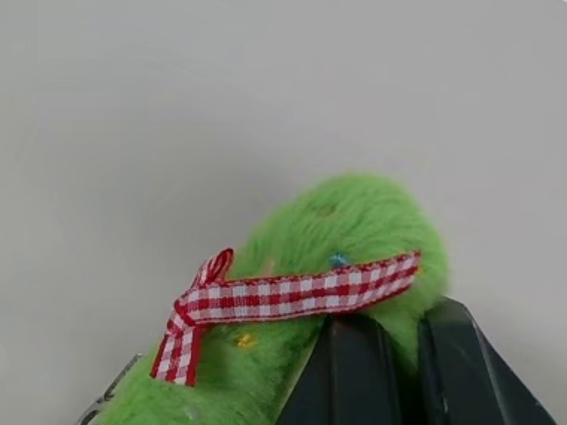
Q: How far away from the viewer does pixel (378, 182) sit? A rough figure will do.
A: 100 mm.
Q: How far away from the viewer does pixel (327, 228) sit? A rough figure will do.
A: 95 mm.
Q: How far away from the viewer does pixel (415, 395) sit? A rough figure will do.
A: 78 mm.
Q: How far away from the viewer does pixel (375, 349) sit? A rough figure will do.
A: 77 mm.
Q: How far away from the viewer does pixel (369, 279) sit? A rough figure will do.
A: 84 mm.
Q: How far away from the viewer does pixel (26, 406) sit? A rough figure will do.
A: 165 mm.
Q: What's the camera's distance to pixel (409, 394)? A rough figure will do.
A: 78 mm.
